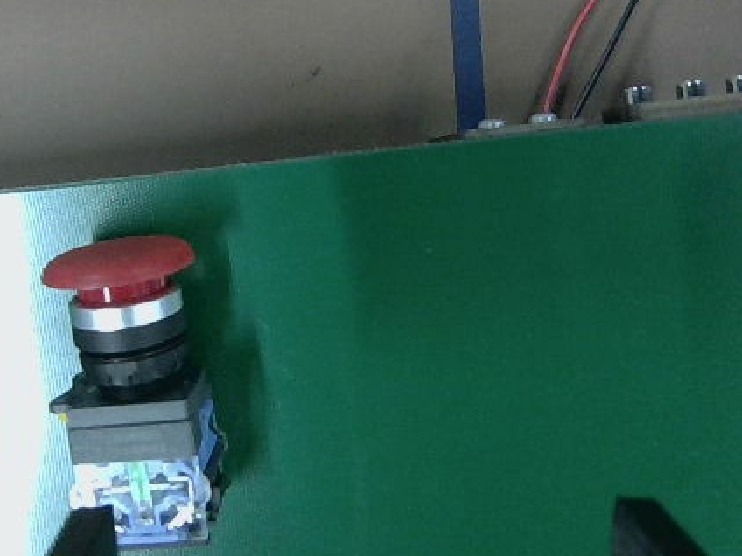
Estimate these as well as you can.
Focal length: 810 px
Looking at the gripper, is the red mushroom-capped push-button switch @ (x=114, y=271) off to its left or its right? left
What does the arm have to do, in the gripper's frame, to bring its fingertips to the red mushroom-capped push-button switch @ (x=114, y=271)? left by 0.060 meters, up by 0.041 meters and forward by 0.054 meters
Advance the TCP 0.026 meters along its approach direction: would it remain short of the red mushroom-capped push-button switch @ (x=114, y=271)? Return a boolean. true
